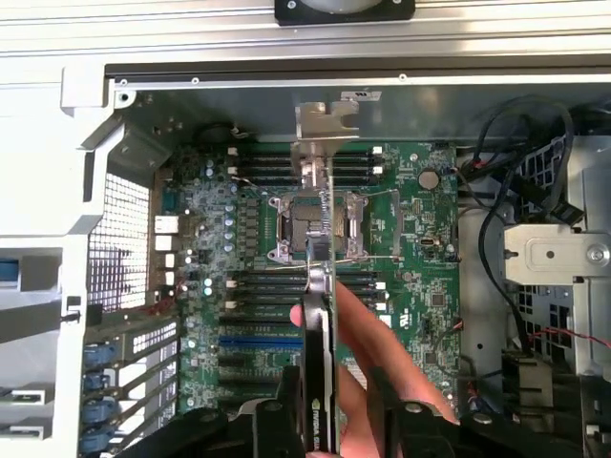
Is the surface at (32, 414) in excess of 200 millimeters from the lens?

yes

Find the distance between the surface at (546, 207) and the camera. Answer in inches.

about 12.1 inches

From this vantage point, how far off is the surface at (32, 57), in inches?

about 17.7 inches

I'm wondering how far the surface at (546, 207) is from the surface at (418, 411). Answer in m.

about 0.281 meters

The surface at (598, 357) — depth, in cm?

about 28.5 centimeters

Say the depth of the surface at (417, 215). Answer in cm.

about 37.9 centimeters

